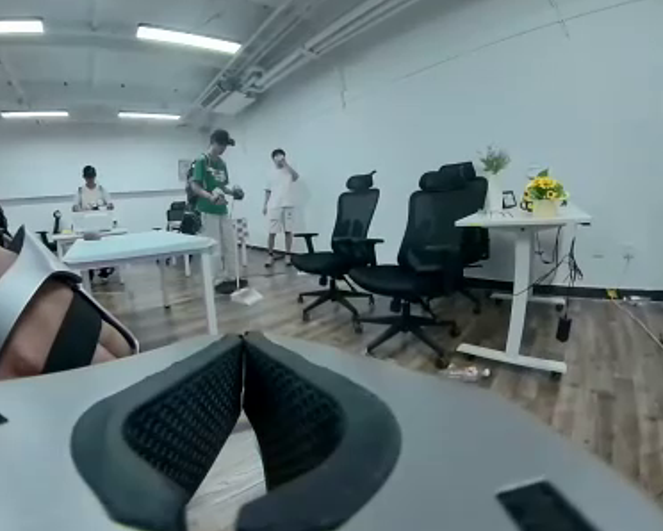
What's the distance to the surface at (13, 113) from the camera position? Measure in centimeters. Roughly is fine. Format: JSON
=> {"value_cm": 178}
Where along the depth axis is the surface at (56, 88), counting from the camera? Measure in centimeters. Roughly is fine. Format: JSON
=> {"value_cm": 229}
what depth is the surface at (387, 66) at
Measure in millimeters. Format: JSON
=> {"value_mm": 2558}
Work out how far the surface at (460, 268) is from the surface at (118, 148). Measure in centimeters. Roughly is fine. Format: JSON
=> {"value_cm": 588}
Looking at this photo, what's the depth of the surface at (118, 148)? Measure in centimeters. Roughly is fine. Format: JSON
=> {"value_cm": 389}
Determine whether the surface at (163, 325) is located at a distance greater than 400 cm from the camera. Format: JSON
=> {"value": false}
